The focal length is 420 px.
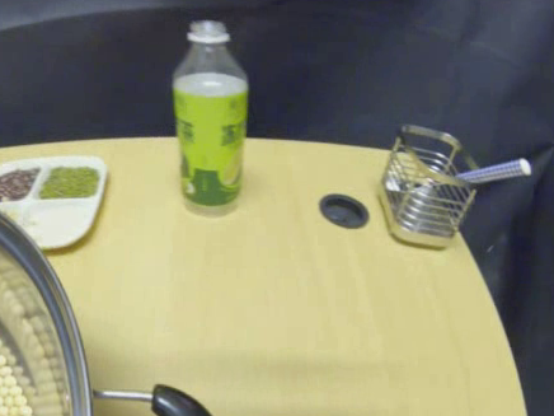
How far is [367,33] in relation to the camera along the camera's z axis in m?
0.578

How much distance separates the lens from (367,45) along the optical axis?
592mm

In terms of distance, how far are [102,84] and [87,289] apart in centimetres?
40.3

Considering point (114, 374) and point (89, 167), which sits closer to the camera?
point (114, 374)

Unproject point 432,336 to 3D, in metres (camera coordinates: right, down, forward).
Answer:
(0.149, 0.116, 0.340)

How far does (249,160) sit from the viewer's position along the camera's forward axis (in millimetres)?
520

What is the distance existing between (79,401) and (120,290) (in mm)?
244

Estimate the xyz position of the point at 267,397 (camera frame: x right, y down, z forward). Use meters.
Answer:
(0.000, 0.152, 0.270)

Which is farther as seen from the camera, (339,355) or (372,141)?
(372,141)

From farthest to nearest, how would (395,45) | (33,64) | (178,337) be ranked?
1. (395,45)
2. (33,64)
3. (178,337)

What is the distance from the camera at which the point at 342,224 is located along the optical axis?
442 mm

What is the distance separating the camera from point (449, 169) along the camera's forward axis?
430 millimetres

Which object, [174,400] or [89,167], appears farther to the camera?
[89,167]

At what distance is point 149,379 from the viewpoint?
266 mm

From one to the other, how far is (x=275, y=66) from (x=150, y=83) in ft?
0.629

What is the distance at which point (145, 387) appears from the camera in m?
0.260

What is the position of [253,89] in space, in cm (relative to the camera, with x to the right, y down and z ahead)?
(-2.3, -21.4, 63.5)

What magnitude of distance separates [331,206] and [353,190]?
0.054 m

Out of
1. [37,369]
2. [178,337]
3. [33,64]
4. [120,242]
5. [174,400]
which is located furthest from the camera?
[33,64]

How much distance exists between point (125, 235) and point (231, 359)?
180 mm

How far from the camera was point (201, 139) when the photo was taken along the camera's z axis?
359 mm

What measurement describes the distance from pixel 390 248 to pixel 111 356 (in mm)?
300

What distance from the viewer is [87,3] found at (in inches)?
18.99
